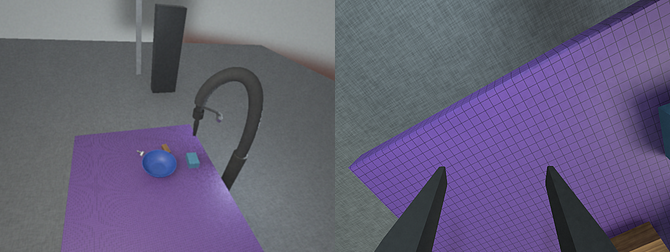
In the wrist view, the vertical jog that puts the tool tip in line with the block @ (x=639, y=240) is 0.130 m down.
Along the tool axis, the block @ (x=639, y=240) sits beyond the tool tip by 0.037 m.
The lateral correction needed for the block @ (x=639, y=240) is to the right.
